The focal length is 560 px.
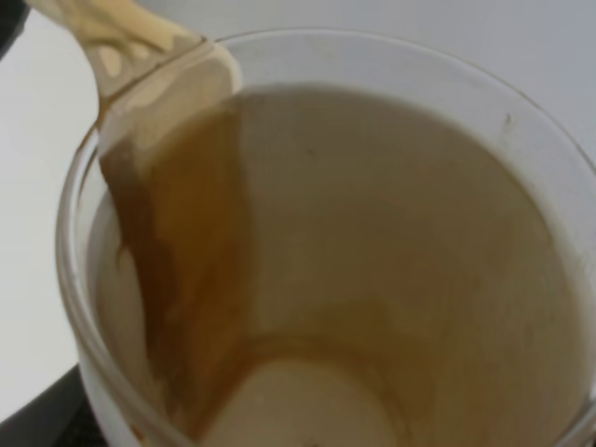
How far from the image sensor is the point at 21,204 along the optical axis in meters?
0.232

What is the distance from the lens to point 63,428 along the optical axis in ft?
0.304

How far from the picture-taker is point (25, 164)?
227 mm

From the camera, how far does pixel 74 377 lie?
9.5 cm

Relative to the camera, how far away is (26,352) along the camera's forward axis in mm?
260

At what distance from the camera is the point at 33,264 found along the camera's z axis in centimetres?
24.7

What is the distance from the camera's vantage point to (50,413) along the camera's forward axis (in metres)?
0.088

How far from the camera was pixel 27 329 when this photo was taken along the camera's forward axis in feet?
0.842
